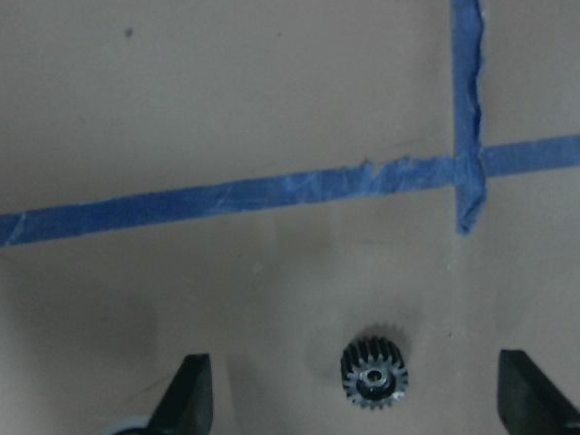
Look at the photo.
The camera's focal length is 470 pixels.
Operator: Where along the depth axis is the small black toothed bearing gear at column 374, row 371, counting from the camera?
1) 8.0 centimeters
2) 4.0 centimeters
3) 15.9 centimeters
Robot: 3)
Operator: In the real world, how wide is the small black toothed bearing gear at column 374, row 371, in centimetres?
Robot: 2.1 centimeters.
